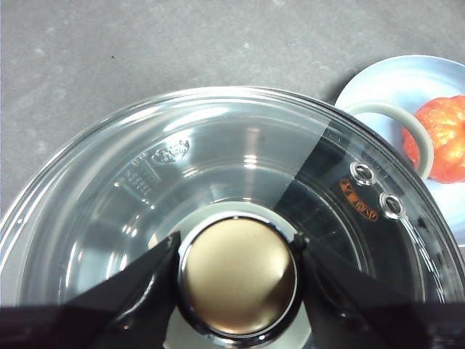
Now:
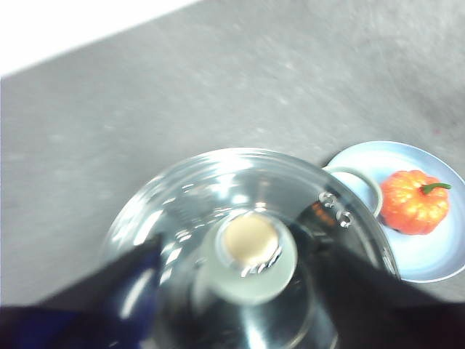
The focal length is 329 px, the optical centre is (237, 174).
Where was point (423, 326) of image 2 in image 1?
on the gripper
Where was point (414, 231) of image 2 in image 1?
[455, 179]
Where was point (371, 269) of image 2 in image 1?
on the gripper
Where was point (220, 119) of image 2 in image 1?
[192, 32]
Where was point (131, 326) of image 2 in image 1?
on the gripper
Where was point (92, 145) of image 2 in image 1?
[21, 77]
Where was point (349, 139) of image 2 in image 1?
[367, 54]
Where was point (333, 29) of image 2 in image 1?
out of view
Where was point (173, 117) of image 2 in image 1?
[127, 31]
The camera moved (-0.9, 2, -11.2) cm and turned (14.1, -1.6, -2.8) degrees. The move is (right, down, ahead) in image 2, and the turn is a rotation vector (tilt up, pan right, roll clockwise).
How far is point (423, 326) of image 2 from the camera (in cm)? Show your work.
In image 1: it moves with the camera, so can't triangulate
Estimated depth ≈ 6.4 cm
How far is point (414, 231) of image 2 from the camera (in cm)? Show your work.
In image 1: (455, 179)
Lens distortion: small
Without the rotation = (455, 179) rotated by (-14.1, 1.6, 2.8) degrees = (475, 275)
Shift in x = 475 - 414 = 61 px
Pixels from centre = 475 - 237 = 238 px
Depth = (focal length · move right - pixels from centre · move ahead) / shift = (329 · (-0.9) - 238 · (-11.2)) / 61 = (-296.1 - (-2665.6)) / 61 = 2369.5 / 61 = 38.8 cm
